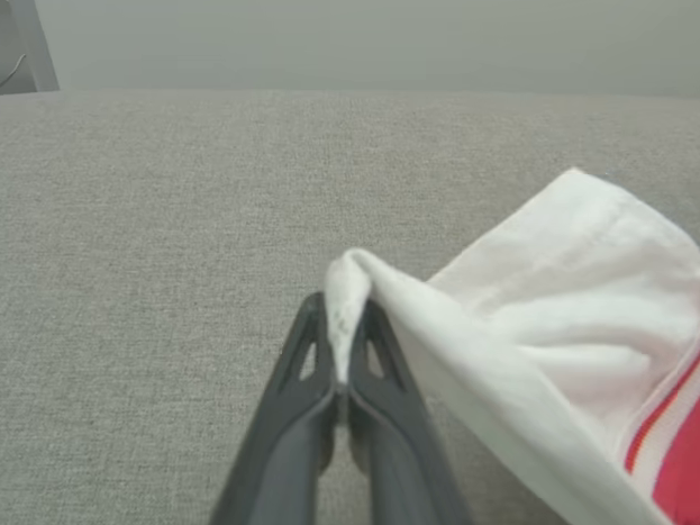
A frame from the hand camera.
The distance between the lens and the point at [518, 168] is 322 millimetres.
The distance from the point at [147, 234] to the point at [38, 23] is 515 millimetres.
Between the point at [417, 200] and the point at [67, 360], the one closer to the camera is the point at [67, 360].
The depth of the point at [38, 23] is 614 millimetres.
